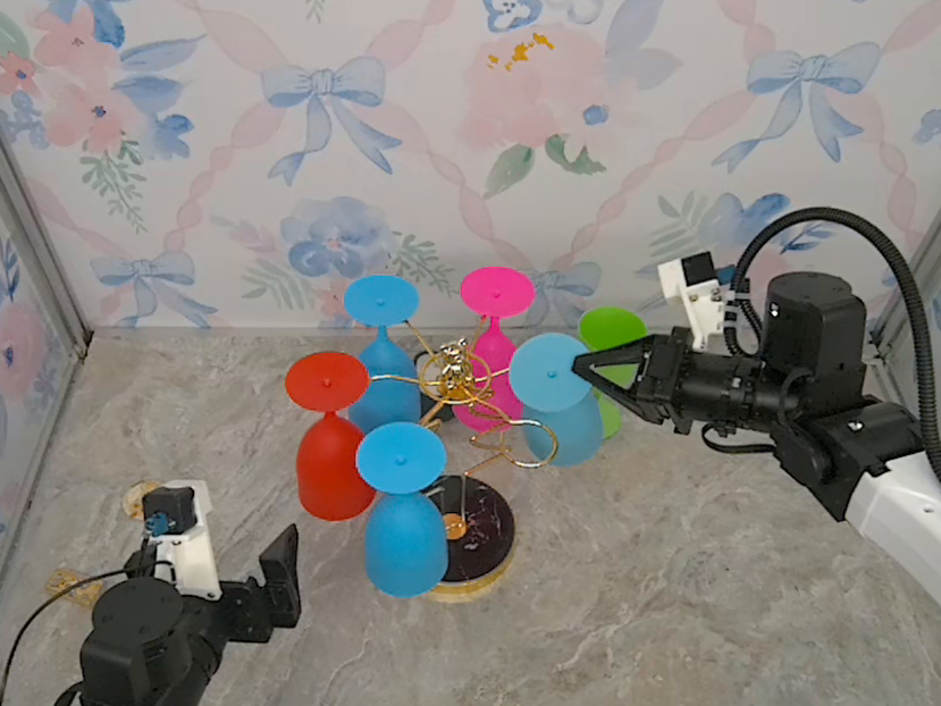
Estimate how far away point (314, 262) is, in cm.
117.5
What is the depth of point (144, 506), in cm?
62.2
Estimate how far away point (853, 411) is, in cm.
62.0
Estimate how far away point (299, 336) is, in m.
1.231
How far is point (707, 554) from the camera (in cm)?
101.3
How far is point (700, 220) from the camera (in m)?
1.127
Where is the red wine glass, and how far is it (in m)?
(327, 383), 0.773 m
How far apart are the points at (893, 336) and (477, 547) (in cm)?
72.6
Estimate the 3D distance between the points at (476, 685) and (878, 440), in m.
0.500
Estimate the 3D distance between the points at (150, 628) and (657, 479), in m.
0.713
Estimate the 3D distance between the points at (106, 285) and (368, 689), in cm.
68.9
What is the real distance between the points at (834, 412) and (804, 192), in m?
0.590
